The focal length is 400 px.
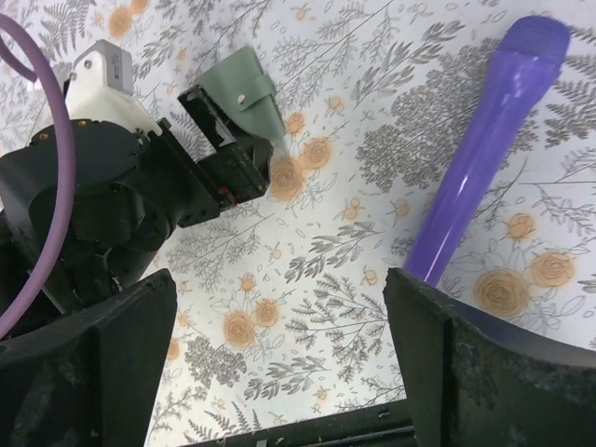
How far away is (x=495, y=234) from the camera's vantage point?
0.332 m

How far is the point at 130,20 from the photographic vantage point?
49.5cm

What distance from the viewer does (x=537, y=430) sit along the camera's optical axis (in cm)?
6.2

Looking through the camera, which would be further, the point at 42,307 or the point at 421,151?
the point at 421,151

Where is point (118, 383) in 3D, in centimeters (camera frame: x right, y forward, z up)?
(-4.4, 9.6, -3.9)

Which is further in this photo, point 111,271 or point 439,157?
point 439,157

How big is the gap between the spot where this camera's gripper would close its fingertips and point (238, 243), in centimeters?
29.3

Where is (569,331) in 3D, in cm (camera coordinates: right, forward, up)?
(20.7, 31.2, -8.3)

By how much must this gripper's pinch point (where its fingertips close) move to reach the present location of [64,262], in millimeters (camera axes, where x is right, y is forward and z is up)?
(-125, 72, -2)

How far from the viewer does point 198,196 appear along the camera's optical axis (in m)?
0.329

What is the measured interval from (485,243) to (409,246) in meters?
0.061

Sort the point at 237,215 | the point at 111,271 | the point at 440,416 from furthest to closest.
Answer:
the point at 237,215 → the point at 111,271 → the point at 440,416

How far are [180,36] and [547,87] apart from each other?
1.238ft

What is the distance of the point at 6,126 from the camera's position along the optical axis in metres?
0.613

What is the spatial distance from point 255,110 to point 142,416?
0.338 metres

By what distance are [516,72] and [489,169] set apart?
68 mm

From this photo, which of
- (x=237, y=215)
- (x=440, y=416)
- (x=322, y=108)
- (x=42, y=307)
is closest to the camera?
(x=440, y=416)

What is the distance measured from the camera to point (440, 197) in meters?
0.324

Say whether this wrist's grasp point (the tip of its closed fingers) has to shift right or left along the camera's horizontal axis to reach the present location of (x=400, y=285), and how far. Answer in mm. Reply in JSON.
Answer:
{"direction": "right", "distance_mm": 40}

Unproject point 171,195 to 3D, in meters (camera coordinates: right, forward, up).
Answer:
(-0.096, 0.302, 0.022)

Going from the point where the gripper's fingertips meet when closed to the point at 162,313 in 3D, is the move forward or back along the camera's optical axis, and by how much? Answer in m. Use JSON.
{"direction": "back", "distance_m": 0.019}

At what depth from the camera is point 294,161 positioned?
1.330 feet

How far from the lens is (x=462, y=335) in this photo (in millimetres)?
88

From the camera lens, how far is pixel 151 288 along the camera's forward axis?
0.121 meters

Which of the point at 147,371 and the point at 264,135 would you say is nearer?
the point at 147,371

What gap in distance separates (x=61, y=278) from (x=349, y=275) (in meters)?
0.245

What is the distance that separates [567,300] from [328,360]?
0.209m
